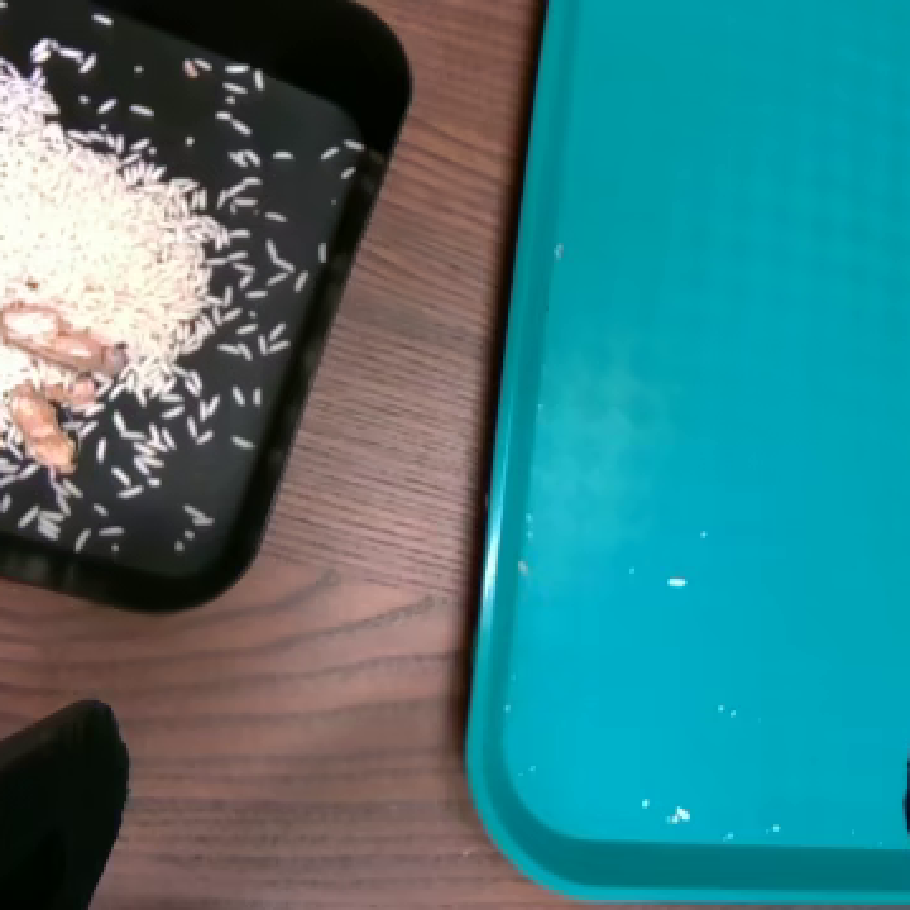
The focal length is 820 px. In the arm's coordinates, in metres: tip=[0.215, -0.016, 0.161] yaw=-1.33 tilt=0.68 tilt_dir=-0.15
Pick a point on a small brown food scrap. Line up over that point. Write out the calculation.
Small brown food scrap: pixel (31, 327)
Going straight down, the gripper lands at: (356, 647)
Gap right in the image ≈ -0.097 m
Gap up in the image ≈ 0.091 m
Image right, in the arm's axes = (cos(yaw), sin(yaw)) = (cos(-1.33), sin(-1.33)) = (0.238, -0.971)
Image up, in the arm's axes = (-sin(yaw), cos(yaw)) = (0.971, 0.238)
Move = gap right × image right + gap up × image up = -0.097 × (0.238, -0.971) + 0.091 × (0.971, 0.238) = (0.065, 0.116) m
New position = tip + move = (0.215, -0.016) + (0.065, 0.116) = (0.280, 0.100) m
Distance to move = √(0.065² + 0.116²) = 0.133 m
Already lined up (within 0.02 m)? 0.133 ≥ 0.02, so no
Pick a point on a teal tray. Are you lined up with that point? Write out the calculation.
Teal tray: pixel (835, 484)
Going straight down, the gripper lands at: (356, 647)
Gap right in the image ≈ 0.178 m
Gap up in the image ≈ 0.059 m
Image right, in the arm's axes = (cos(yaw), sin(yaw)) = (cos(-1.33), sin(-1.33)) = (0.238, -0.971)
Image up, in the arm's axes = (-sin(yaw), cos(yaw)) = (0.971, 0.238)
Move = gap right × image right + gap up × image up = 0.178 × (0.238, -0.971) + 0.059 × (0.971, 0.238) = (0.100, -0.159) m
New position = tip + move = (0.215, -0.016) + (0.100, -0.159) = (0.315, -0.175) m
Distance to move = √(0.100² + (-0.159)²) = 0.188 m
Lined up (within 0.02 m)? 0.188 ≥ 0.02, so no
